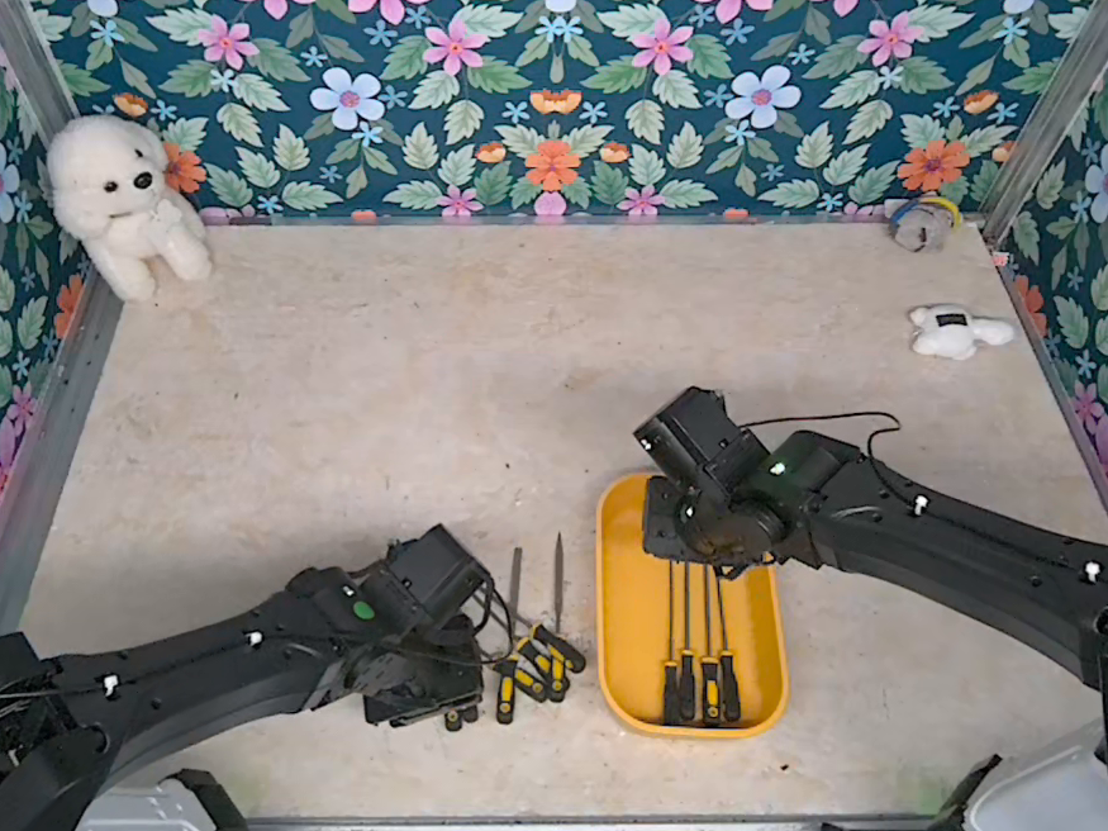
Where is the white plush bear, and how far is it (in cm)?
(132, 226), 108.8 cm
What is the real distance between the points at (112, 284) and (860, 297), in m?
0.925
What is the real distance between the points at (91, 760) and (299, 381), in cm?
65.5
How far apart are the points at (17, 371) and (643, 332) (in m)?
0.736
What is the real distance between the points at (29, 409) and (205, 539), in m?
0.313
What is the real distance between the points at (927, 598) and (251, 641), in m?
0.404
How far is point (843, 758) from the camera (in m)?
0.820
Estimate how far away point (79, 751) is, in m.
0.433
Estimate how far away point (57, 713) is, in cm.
45.8
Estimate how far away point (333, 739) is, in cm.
83.4
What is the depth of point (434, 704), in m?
0.749
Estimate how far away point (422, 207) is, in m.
1.253
